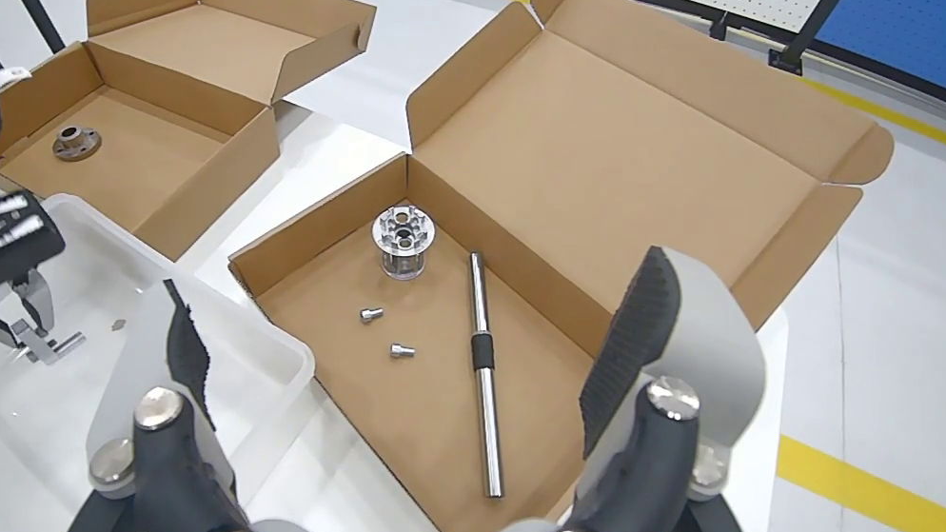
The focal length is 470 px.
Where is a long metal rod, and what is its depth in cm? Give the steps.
Location: (483, 347)
Edges: (475, 252), (493, 498)
Apparent size = sqrt((493 - 475)**2 + (498 - 252)**2) = 247 px
Physical size ~ 20.5 cm
Distance from the camera = focal length * physical size / apparent size = 470 * 20.5 / 247 = 39.0 cm
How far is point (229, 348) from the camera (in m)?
0.414
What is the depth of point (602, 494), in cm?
6.9
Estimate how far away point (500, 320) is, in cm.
43.9
